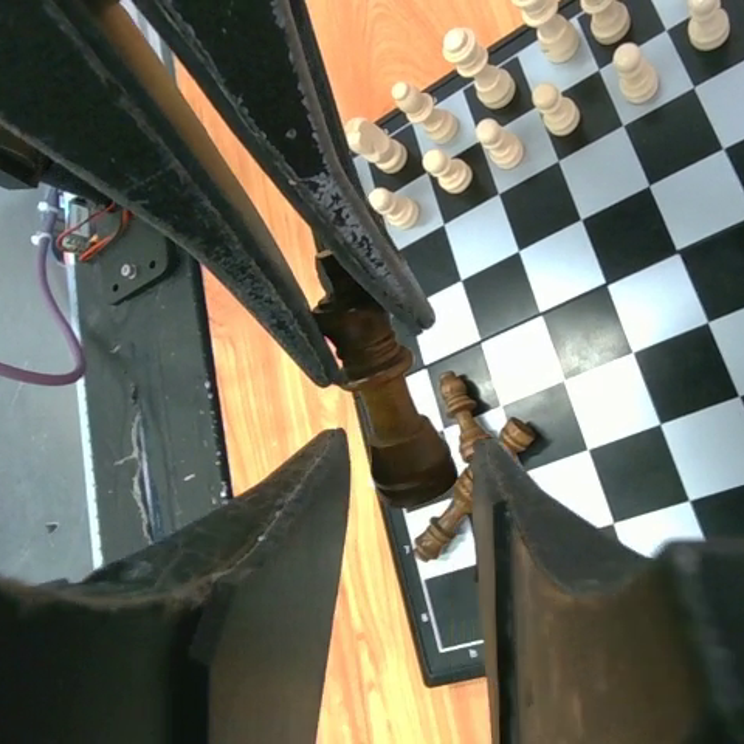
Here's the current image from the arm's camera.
- Forward distance along the gripper's axis, fingertips to the board @ (735,275)?
- 11cm
- Relative to the gripper, how far over to the left or right is the board @ (735,275)?
- right: 12cm
- Compute the depth of the dark brown chessman @ (411,468) in camera coordinates.
- 13cm
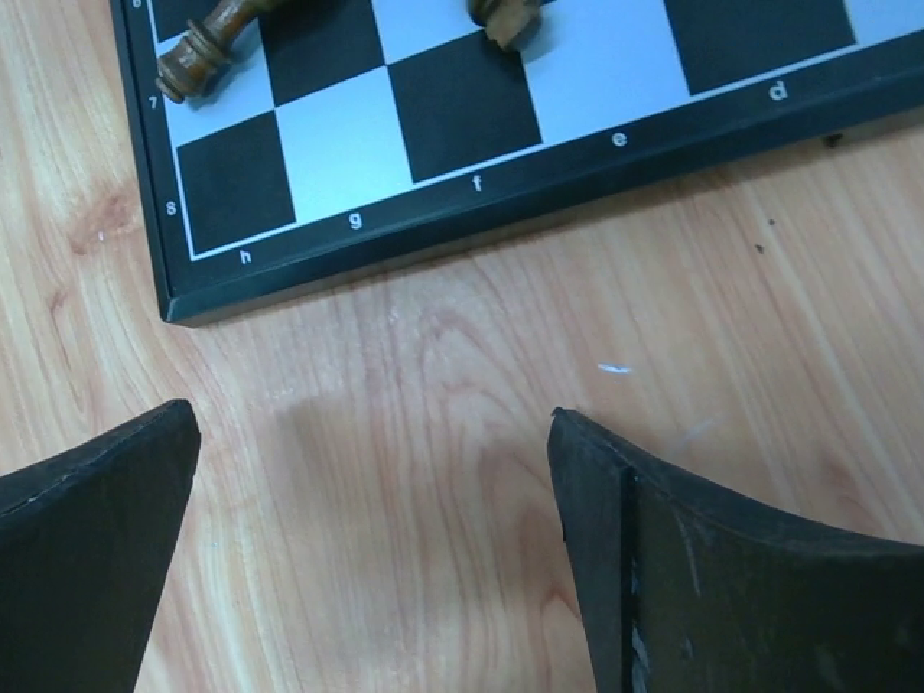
- Forward distance along the gripper's axis, fingertips to the dark brown chessman @ (191,64)?
- 7cm
- Relative to the gripper, how far over to the left or right is the dark brown chessman @ (191,64)?
- left: 5cm
- Compute the depth of the board @ (381,137) in camera coordinates.
- 15cm
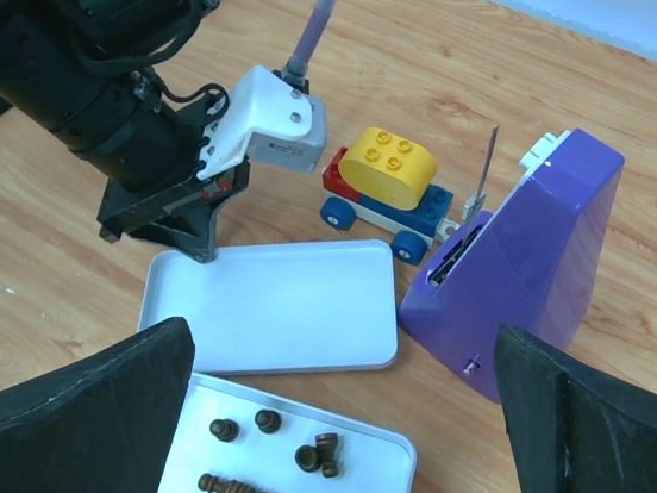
- Forward distance along the gripper's axis, fingertips to the yellow block @ (386,166)?
- 19cm
- Relative to the gripper, how far over to the left or right is the yellow block @ (386,166)?
- right: 2cm
- Compute the depth of the purple block @ (519,282) in camera coordinates.
- 25cm
